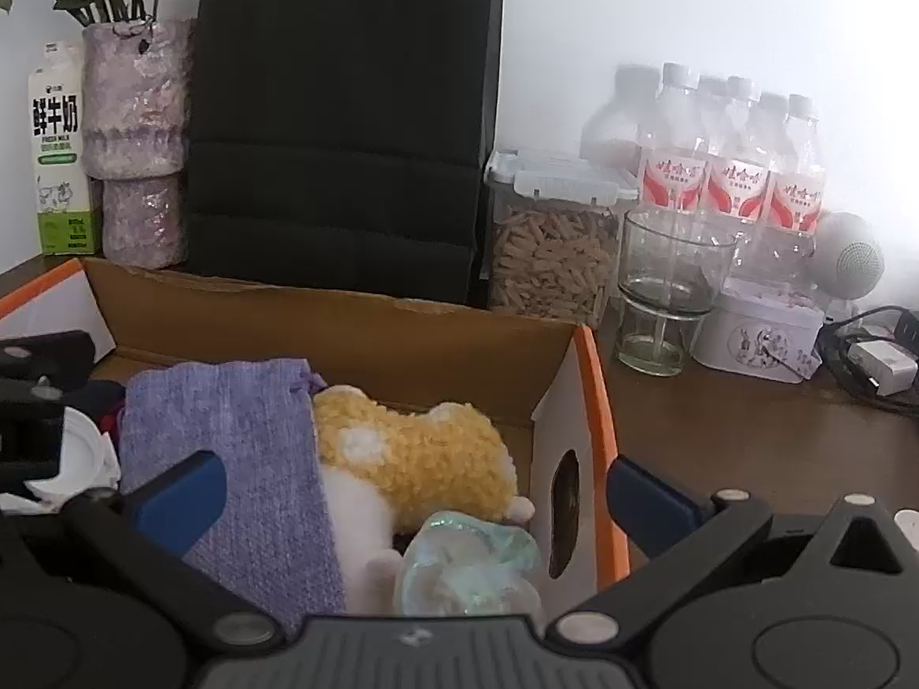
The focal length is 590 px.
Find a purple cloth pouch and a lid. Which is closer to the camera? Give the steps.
Purple cloth pouch: at (270, 547), depth ≈ 18.3 cm
Lid: at (536, 175), depth ≈ 41.7 cm
Depths: 18.3 < 41.7
Closer to the camera: purple cloth pouch
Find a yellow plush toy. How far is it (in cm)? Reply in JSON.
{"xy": [445, 458], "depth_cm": 23.5}
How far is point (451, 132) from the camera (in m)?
0.41
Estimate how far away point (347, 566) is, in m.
0.18
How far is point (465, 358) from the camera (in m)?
0.33
